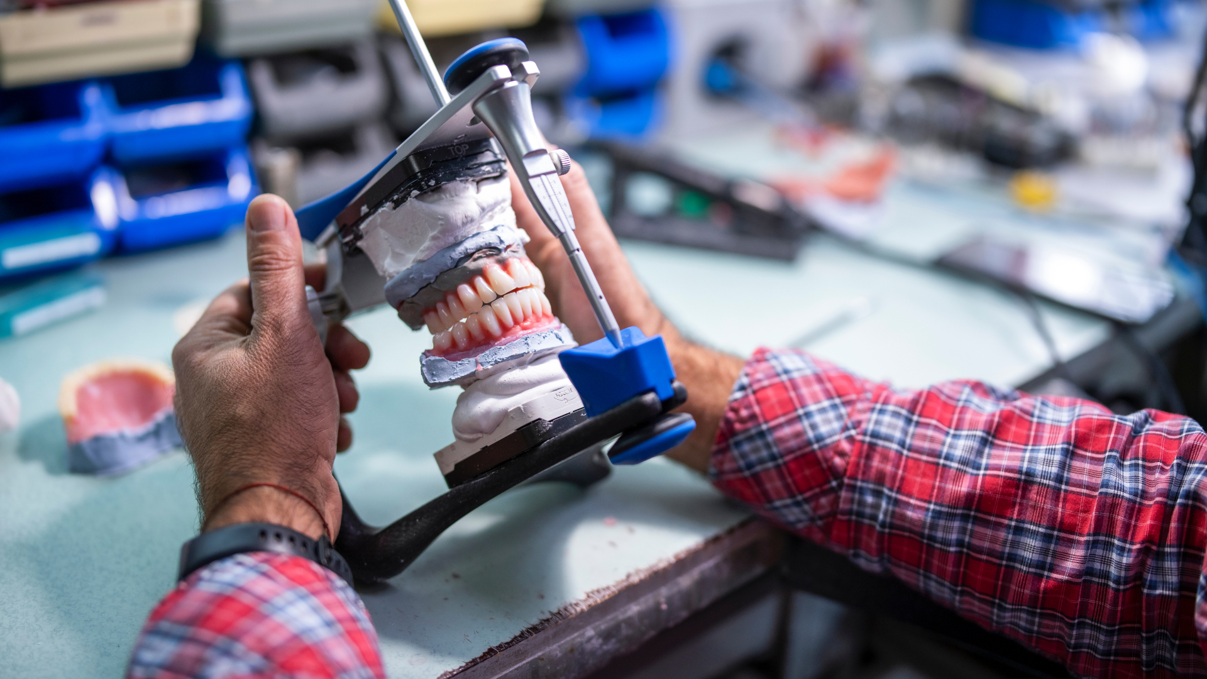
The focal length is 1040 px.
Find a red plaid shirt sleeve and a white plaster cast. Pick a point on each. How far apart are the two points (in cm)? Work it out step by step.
Red plaid shirt sleeve: pixel (259, 625), depth ≈ 36.3 cm
White plaster cast: pixel (435, 222), depth ≈ 43.3 cm
Difference across the image ≈ 15.7 cm
Depth difference = 43.3 − 36.3 = 7.0 cm
Distance = √(difference across the image² + depth difference²) = √(15.7² + 7.0²) = 17.2 cm
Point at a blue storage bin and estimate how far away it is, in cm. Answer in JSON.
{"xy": [178, 110], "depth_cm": 74.3}
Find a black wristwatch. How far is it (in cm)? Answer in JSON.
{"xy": [259, 544], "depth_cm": 39.0}
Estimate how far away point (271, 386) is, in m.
0.437
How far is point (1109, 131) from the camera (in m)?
1.055
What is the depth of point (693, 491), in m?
0.549
